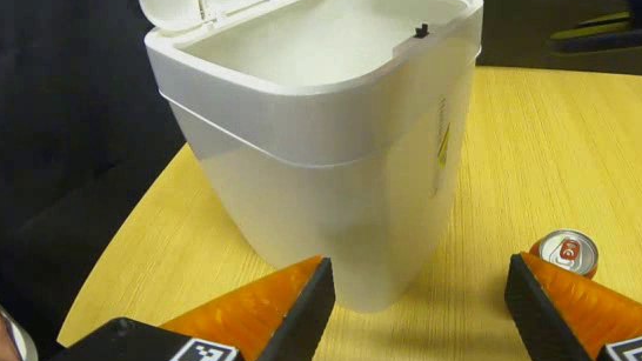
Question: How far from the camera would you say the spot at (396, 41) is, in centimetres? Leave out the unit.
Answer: 31

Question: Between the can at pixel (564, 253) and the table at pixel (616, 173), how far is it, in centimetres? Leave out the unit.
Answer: 25

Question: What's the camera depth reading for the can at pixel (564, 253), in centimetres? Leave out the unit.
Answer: 24

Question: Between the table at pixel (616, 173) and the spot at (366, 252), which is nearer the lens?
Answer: spot at (366, 252)

